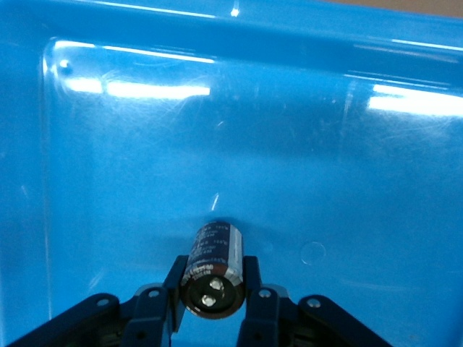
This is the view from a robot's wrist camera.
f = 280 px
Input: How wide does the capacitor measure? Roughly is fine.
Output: It's about 3 cm across.
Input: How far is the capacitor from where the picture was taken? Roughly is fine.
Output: It's about 13 cm away.
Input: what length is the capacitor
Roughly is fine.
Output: Best guess, 5 cm.
